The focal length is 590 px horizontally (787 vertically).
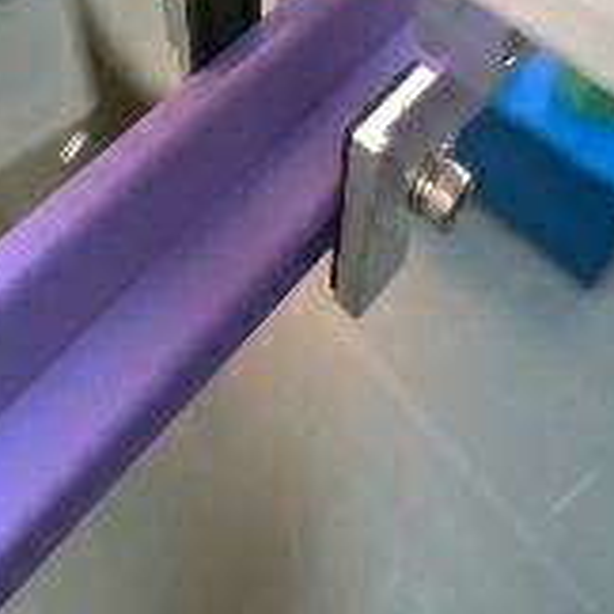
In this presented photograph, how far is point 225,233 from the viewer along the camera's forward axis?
127 mm

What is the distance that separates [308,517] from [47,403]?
0.160 m

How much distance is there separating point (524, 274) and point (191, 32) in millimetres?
239

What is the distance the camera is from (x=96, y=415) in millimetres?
107

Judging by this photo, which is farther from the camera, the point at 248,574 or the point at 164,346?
the point at 248,574

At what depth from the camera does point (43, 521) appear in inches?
3.98

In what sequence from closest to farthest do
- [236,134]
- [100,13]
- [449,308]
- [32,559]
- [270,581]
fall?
1. [32,559]
2. [236,134]
3. [270,581]
4. [449,308]
5. [100,13]

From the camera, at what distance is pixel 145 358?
0.113 m

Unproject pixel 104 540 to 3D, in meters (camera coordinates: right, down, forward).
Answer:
(-0.084, 0.073, 0.239)

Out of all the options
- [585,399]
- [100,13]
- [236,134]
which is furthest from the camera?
[100,13]

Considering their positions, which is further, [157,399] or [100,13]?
[100,13]

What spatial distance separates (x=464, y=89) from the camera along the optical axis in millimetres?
119

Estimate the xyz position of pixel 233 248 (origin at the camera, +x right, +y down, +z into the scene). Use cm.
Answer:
(-1.6, -0.9, 12.5)

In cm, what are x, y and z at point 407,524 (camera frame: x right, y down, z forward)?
(4.2, 6.9, 25.2)

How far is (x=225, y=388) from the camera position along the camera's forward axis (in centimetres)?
27.8

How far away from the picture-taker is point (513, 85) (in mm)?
322

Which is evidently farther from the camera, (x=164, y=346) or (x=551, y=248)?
(x=551, y=248)

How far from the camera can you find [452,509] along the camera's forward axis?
0.843ft

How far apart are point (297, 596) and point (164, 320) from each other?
14.7 cm

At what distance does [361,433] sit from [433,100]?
170 millimetres

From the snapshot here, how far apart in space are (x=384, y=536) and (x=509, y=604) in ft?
0.170

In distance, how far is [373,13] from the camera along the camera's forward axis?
0.152 meters
